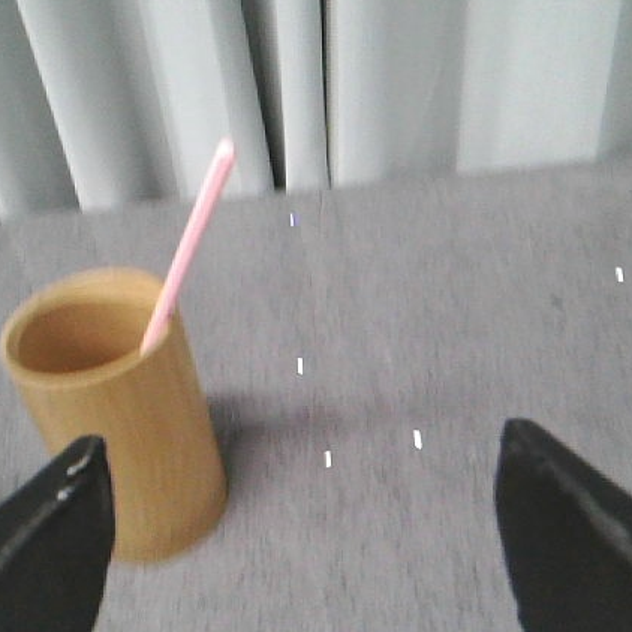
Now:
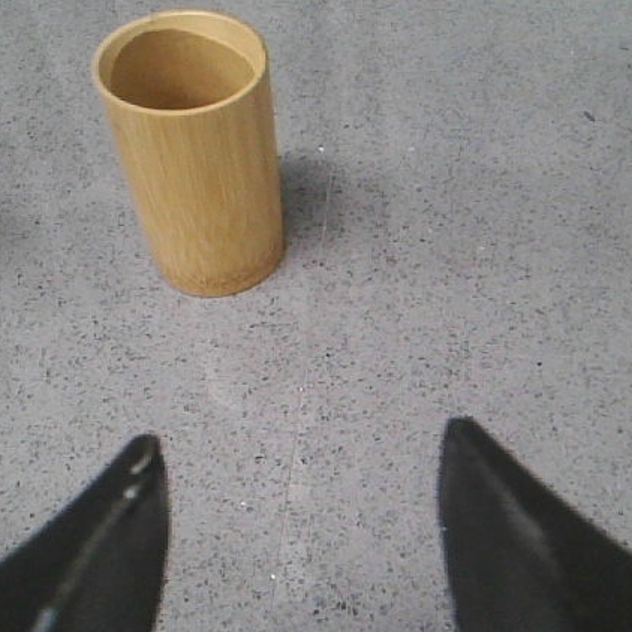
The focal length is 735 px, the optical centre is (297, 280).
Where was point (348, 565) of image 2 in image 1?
out of view
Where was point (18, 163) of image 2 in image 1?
[0, 419]
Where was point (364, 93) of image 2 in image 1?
[336, 304]
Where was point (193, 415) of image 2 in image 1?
out of view
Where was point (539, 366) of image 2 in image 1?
hidden
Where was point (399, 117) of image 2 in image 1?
[372, 324]
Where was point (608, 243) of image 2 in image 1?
[601, 430]
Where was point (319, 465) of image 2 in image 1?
out of view
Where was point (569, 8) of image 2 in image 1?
[519, 201]
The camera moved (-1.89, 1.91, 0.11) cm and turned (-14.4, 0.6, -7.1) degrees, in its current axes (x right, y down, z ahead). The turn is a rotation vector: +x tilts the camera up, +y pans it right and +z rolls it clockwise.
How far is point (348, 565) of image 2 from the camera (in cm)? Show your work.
In image 1: out of view, so can't triangulate
Estimated depth ≈ 31.9 cm
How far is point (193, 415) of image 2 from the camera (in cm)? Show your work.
In image 1: out of view, so can't triangulate
Estimated depth ≈ 36.7 cm
